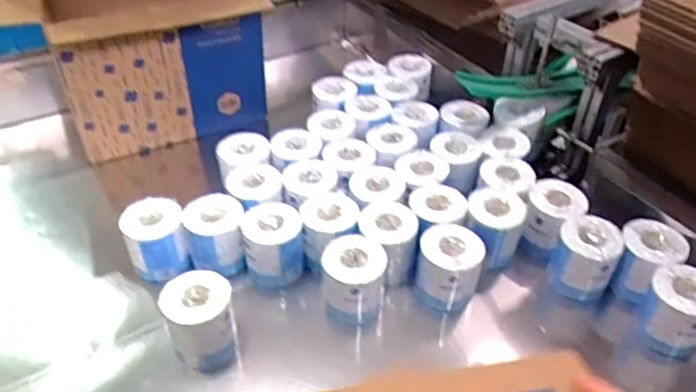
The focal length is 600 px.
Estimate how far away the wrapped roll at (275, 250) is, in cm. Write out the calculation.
Opposite edges: (272, 202), (272, 288)
Real span: about 15.0 cm
Span in pixels = 288 - 202 = 86 px
Distance = focal length * real span / span in pixels = 600 * 15.0 / 86 = 104.7 cm
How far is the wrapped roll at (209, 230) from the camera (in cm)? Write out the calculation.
Opposite edges: (225, 194), (226, 277)
Real span: about 14.6 cm
Span in pixels = sqrt((226 - 225)^2 + (277 - 194)^2) = 83 px
Distance = focal length * real span / span in pixels = 600 * 14.6 / 83 = 105.5 cm
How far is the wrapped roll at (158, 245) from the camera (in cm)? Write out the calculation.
Opposite edges: (142, 198), (171, 278)
Real span: about 14.7 cm
Span in pixels = sqrt((171 - 142)^2 + (278 - 198)^2) = 85 px
Distance = focal length * real span / span in pixels = 600 * 14.7 / 85 = 103.8 cm
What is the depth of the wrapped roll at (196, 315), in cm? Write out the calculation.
Opposite edges: (201, 269), (201, 372)
Real span: about 15.6 cm
Span in pixels = 372 - 269 = 103 px
Distance = focal length * real span / span in pixels = 600 * 15.6 / 103 = 90.9 cm
